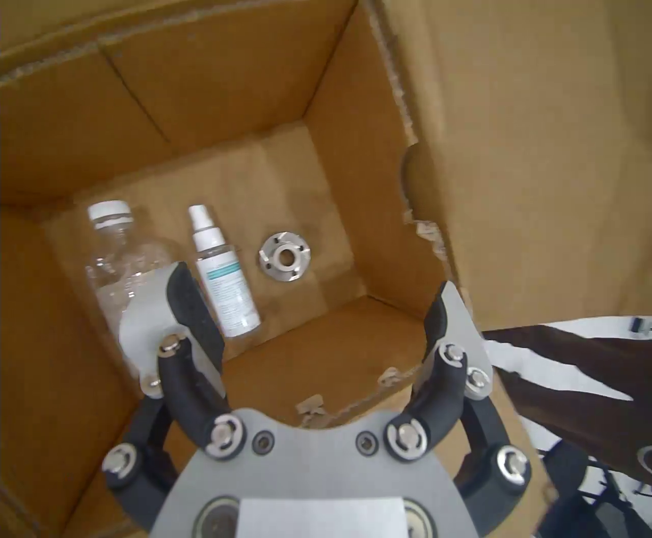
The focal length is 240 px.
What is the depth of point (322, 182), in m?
0.285
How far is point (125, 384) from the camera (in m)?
0.237
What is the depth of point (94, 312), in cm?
23.3
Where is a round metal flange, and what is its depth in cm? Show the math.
Position in the image: (285, 256)
Endpoints: (270, 276), (300, 235)
Span in pixels = √((300 - 270)² + (276 - 235)²) = 51 px
Physical span ≈ 5.8 cm
Depth = focal length · physical span / span in pixels = 240 · 5.8 / 51 = 27.3 cm
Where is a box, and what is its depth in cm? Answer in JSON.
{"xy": [204, 77], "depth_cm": 15.2}
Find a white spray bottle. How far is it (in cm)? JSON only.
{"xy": [225, 274], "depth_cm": 23.7}
